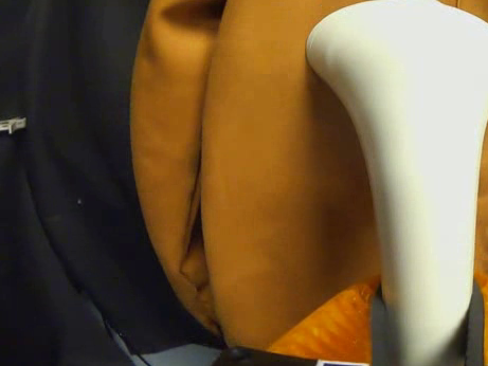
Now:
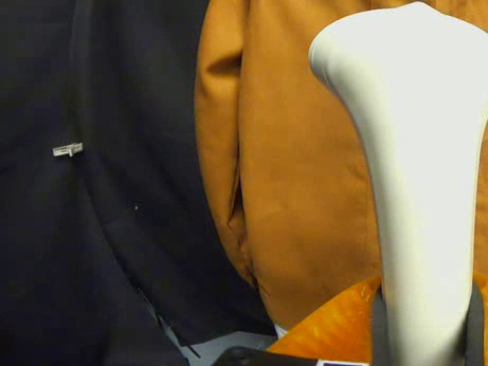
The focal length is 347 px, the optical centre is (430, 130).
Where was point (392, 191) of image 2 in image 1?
moved
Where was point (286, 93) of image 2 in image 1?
[298, 70]
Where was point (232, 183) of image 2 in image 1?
[186, 217]
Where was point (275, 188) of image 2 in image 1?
[260, 238]
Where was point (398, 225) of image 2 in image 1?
moved
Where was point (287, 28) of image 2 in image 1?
out of view
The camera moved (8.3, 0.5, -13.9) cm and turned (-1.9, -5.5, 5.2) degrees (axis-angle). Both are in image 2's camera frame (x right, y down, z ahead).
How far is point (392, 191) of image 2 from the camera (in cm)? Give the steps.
Match in image 1: it moved, so can't triangulate
Depth: about 11.2 cm
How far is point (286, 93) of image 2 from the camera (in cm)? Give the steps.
Match in image 1: (298, 70)
Lens distortion: too large to triangulate
Depth: about 31.1 cm
